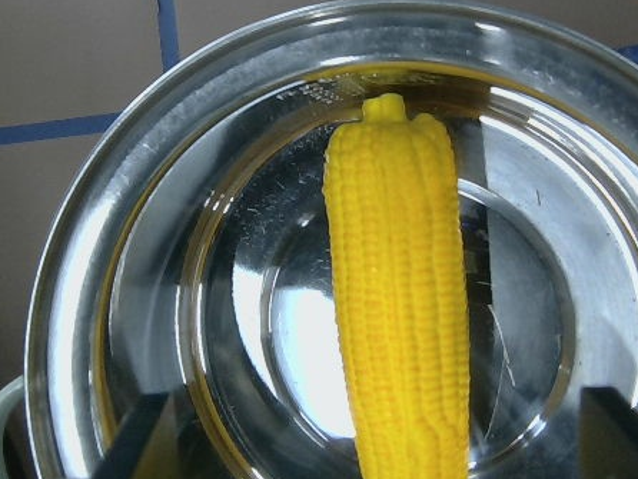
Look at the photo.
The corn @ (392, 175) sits two hundred twenty-seven millimetres from the camera.
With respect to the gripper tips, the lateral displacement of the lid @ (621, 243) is ninety-one millimetres right.
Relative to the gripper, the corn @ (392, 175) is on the right.
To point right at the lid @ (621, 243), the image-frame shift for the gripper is up.
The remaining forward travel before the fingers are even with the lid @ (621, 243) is seventy-five millimetres.
